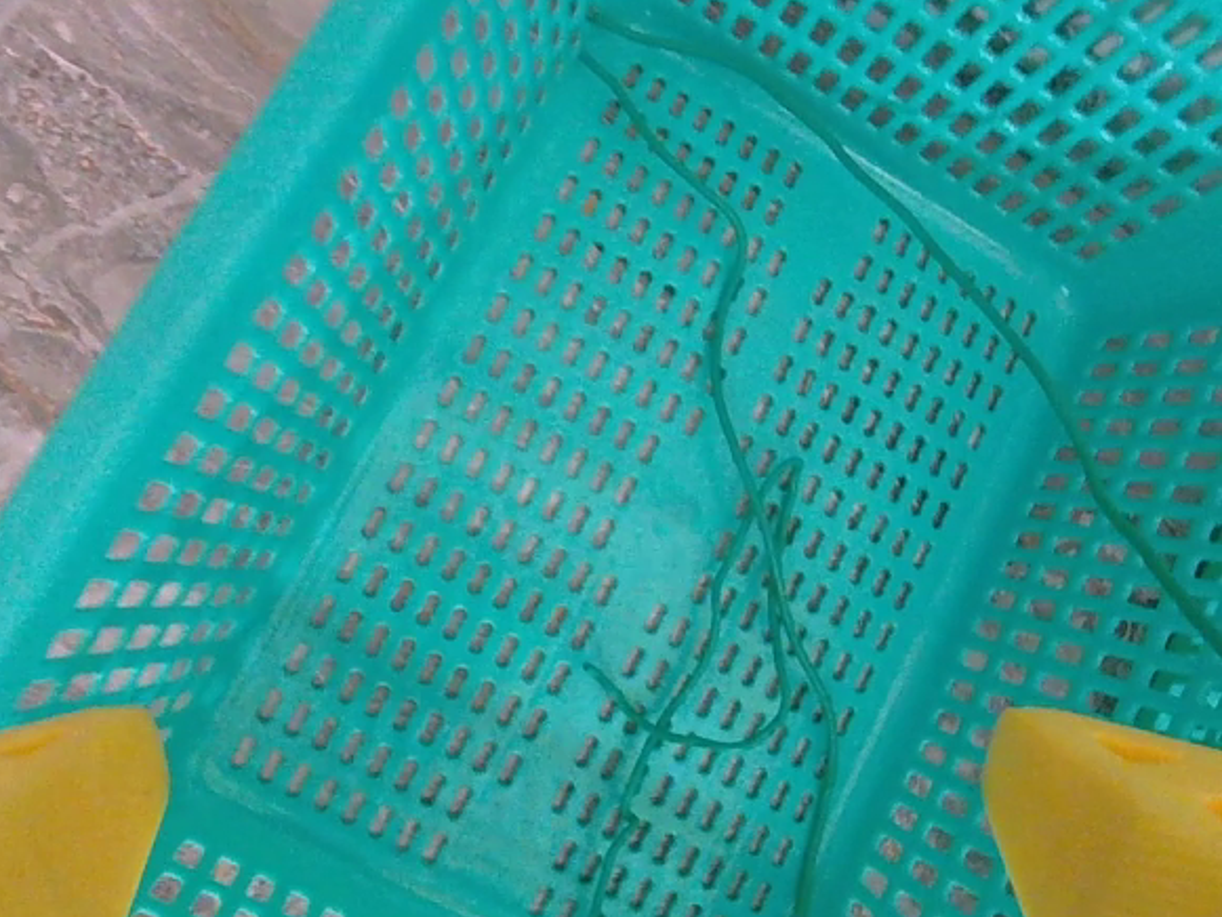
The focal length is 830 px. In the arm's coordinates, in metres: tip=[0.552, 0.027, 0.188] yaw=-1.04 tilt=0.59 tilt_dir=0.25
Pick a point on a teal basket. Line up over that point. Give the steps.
Teal basket: pixel (390, 470)
Spot straight below the gripper: (478, 625)
Gap right in the picture: about -0.027 m
Gap up in the picture: about 0.047 m
Picture right, in the arm's axes = (cos(yaw), sin(yaw)) = (cos(-1.04), sin(-1.04)) = (0.506, -0.862)
Picture up, in the arm's axes = (-sin(yaw), cos(yaw)) = (0.862, 0.506)
Move = gap right * picture right + gap up * picture up = -0.027 * (0.506, -0.862) + 0.047 * (0.862, 0.506) = (0.027, 0.047) m
Target = tip + move = (0.552, 0.027) + (0.027, 0.047) = (0.579, 0.074) m
Distance to move = sqrt(0.027^2 + 0.047^2) = 0.054 m
Lined up before moving (within 0.02 m)? 0.054 >= 0.02, so no
